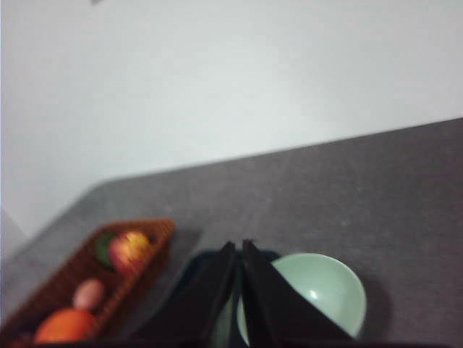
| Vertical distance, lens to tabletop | 348 millimeters. |
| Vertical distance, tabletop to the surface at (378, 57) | 155 millimeters. |
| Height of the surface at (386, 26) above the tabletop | 205 millimeters. |
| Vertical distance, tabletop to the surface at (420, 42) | 161 millimeters. |
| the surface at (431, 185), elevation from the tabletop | 0 millimeters. |
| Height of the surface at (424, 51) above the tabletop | 144 millimeters. |
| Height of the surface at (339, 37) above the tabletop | 211 millimeters. |
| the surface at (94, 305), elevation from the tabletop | 25 millimeters. |
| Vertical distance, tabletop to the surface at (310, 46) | 212 millimeters. |
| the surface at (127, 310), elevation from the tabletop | 20 millimeters. |
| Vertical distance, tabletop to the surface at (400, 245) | 0 millimeters. |
